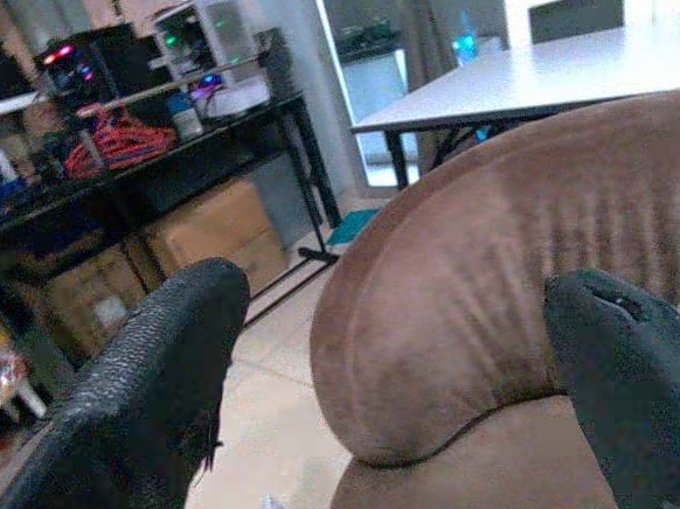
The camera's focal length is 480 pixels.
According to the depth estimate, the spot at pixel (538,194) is 61.7 cm from the camera.
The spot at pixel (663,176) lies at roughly 55.0 cm from the camera.
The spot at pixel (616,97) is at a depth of 67.3 cm.
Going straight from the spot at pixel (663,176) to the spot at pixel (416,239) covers 30.4 cm.
